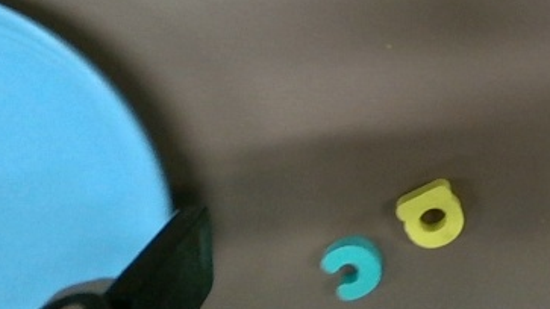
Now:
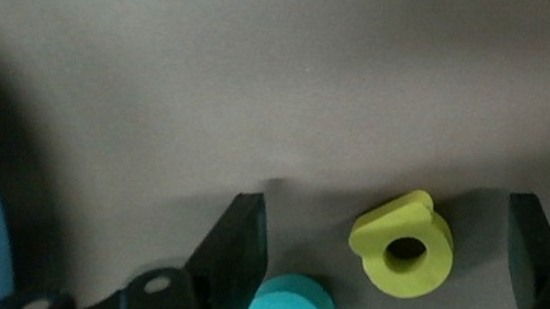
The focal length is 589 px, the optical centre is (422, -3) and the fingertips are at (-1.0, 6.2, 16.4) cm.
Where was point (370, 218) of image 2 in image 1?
[409, 197]
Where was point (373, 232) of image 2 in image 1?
[412, 206]
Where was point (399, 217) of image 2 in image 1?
[429, 196]
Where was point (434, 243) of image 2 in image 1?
[452, 211]
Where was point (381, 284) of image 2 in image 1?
[416, 239]
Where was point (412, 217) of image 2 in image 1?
[438, 195]
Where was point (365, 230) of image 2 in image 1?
[407, 205]
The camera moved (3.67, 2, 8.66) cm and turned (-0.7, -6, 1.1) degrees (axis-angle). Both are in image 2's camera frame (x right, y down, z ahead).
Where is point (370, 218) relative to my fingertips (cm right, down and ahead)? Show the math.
Same point in image 1: (409, 197)
Lens distortion: small
Corrected for the turn = (409, 197) rotated by (0.7, 6, -1.1) degrees = (474, 189)
Shift in x = 474 - 370 = 104 px
Pixels from centre = 474 - 422 = 52 px
Depth = (focal length * move right - pixels from centre * move ahead) / shift = (589 * 3.67 - 52 * 8.66) / 104 = (2161.63 - 450.32) / 104 = 1711.31 / 104 = 16.5 cm
Right of the camera = (x - centre x) * depth / focal length = (370 - 422) * 16.5 / 589 = -1.5 cm
Down from the camera = (y - centre y) * depth / focal length = (218 - (-3)) * 16.5 / 589 = 6.2 cm
From the fingertips = (right, down, depth) - fingertips = (-1.5, 6.2, 16.5) - (-1.0, 6.2, 16.4) = (-0.5, 0.0, 0.1) cm
Between the fingers? yes
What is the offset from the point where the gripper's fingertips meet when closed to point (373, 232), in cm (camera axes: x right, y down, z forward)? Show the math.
Same point in image 1: (412, 206)
Lens distortion: small
Corrected for the turn = (412, 206) rotated by (0.7, 6, -1.1) degrees = (478, 198)
Shift in x = 478 - 373 = 105 px
Pixels from centre = 478 - 422 = 56 px
Depth = (focal length * move right - pixels from centre * move ahead) / shift = (589 * 3.67 - 56 * 8.66) / 105 = (2161.63 - 484.96) / 105 = 1676.67 / 105 = 16.0 cm
Right of the camera = (x - centre x) * depth / focal length = (373 - 422) * 16.0 / 589 = -1.3 cm
Down from the camera = (y - centre y) * depth / focal length = (232 - (-3)) * 16.0 / 589 = 6.4 cm
From the fingertips = (right, down, depth) - fingertips = (-1.3, 6.4, 16.0) - (-1.0, 6.2, 16.4) = (-0.3, 0.2, -0.4) cm
Between the fingers? yes
